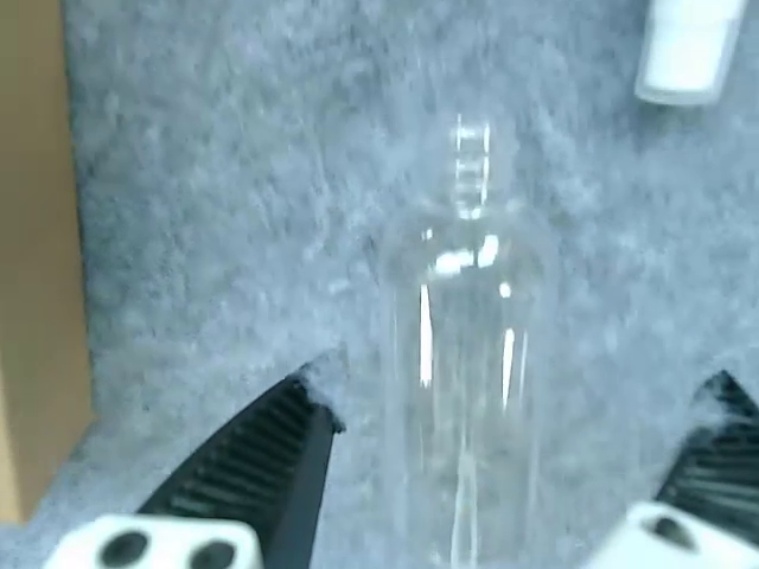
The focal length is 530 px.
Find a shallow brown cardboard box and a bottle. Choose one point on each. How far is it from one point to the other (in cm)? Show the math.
Shallow brown cardboard box: at (45, 414), depth ≈ 13.9 cm
Bottle: at (467, 266), depth ≈ 14.0 cm
Gap across the image ≈ 11.6 cm
Depth gap = 14.0 − 13.9 = 0.1 cm
Straight-line distance = √(gap across the image² + depth gap²) = √(11.6² + 0.1²) = 11.6 cm
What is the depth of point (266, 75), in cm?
12.7
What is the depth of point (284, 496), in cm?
8.8
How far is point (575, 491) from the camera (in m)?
0.184
